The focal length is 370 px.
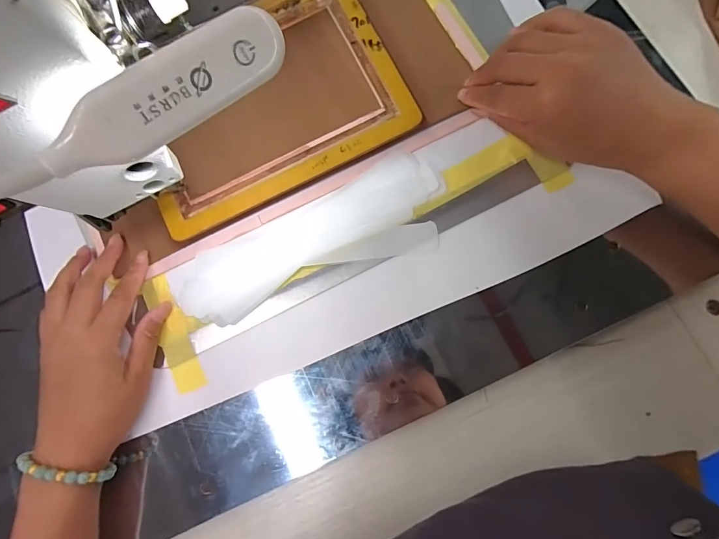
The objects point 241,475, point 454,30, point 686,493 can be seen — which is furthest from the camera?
point 454,30

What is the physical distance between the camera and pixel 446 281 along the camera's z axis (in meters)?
0.304

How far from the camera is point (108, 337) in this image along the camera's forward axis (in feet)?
0.881

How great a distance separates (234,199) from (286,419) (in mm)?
183

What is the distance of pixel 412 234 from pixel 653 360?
0.686 feet

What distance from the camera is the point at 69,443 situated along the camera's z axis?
0.254 m

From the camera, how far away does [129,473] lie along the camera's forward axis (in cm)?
30.3

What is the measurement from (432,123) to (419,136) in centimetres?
1.6

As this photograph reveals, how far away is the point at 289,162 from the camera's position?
30.8cm

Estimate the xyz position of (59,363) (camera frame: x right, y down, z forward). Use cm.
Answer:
(-21.3, 6.7, 25.6)

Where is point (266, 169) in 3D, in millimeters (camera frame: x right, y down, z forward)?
(-79, -84, 307)

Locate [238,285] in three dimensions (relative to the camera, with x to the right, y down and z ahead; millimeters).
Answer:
(-101, 13, 307)

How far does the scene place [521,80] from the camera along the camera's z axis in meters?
0.261

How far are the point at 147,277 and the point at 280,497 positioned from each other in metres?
0.208

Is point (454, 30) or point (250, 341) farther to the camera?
point (454, 30)

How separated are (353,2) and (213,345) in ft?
1.041

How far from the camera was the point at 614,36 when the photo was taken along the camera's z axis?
0.820ft

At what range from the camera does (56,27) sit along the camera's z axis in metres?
0.121

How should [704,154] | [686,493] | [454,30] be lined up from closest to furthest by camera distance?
1. [686,493]
2. [704,154]
3. [454,30]

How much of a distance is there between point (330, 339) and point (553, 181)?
22.2 centimetres

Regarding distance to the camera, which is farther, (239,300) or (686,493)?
(239,300)

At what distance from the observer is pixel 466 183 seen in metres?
0.315
